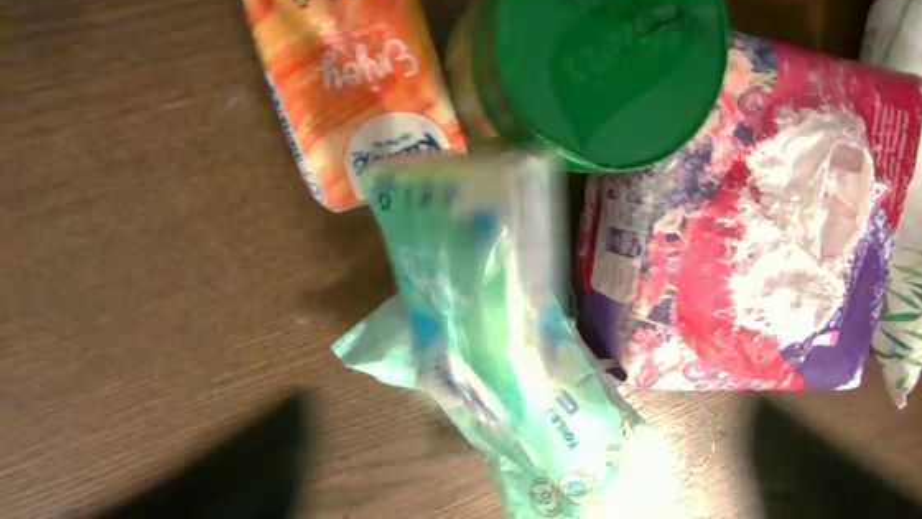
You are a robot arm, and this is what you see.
Image-frame vertical shift to point the gripper at the green-lidded jar = Up
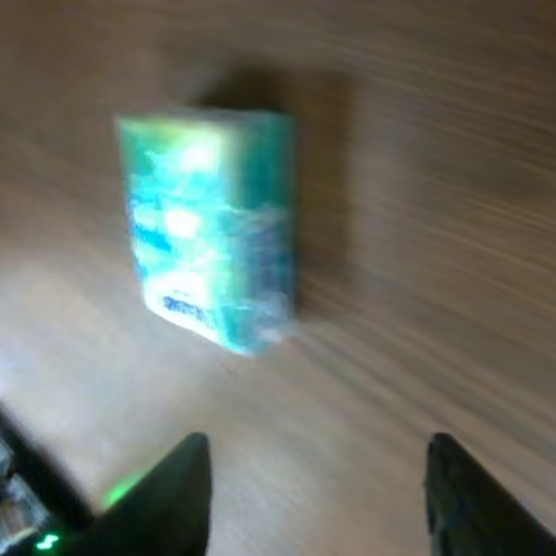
Image-frame vertical shift to point the gripper at the green packet = Up
